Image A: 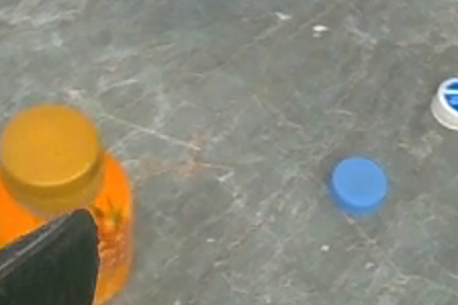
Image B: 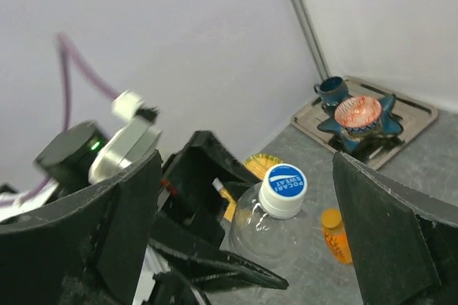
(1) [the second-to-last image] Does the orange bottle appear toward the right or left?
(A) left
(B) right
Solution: A
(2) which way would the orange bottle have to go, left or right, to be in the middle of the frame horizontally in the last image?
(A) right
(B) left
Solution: B
